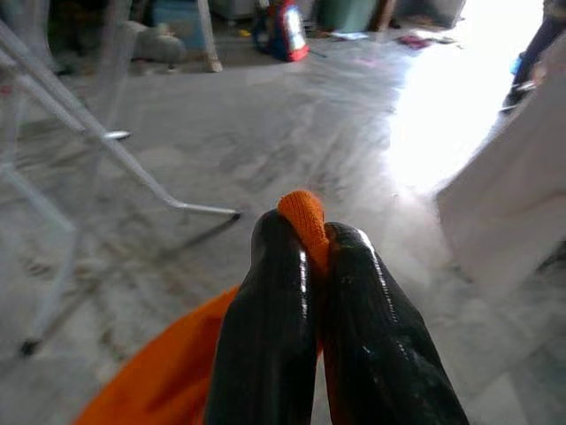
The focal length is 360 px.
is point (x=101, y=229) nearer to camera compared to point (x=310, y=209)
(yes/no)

no

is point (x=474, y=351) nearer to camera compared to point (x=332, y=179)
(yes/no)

yes

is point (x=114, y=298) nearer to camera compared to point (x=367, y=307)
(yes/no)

no

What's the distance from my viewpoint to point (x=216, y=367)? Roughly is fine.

It's about 61mm away.

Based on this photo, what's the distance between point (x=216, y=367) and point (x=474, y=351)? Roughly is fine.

1067mm

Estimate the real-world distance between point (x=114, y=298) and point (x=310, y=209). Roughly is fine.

Roughly 945mm.

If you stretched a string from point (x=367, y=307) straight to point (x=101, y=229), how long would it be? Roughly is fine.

About 1097mm, straight-line.

